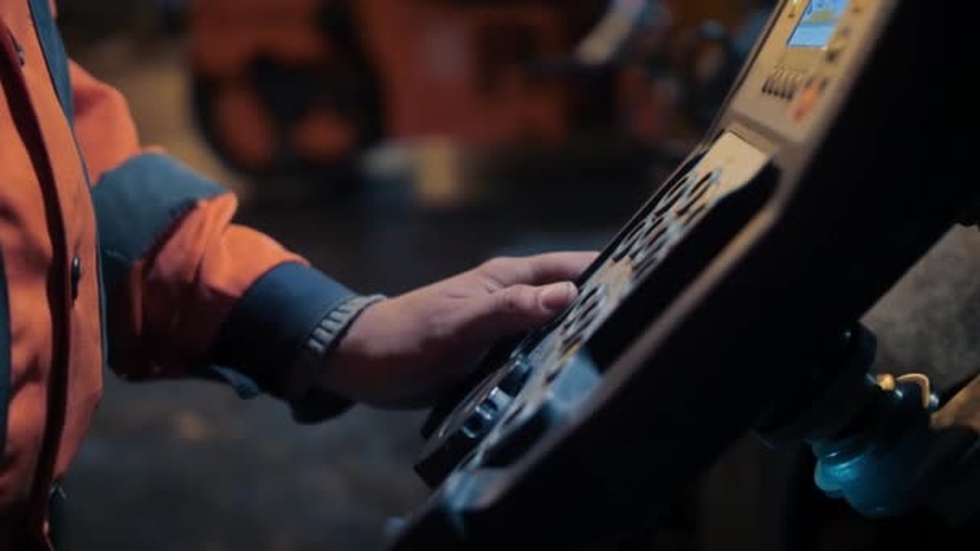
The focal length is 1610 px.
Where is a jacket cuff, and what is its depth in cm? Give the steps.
Position in the image: (278, 337)
Endpoints: (265, 392), (298, 263)
Span in the image = √((298 − 265)² + (392 − 263)²) = 133 px
Actual span ≈ 8.5 cm
Depth = focal length × actual span ÷ span in the image = 1610 × 8.5 ÷ 133 = 102.9 cm
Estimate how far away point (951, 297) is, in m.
0.880
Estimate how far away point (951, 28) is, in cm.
64.7
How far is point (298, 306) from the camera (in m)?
1.017
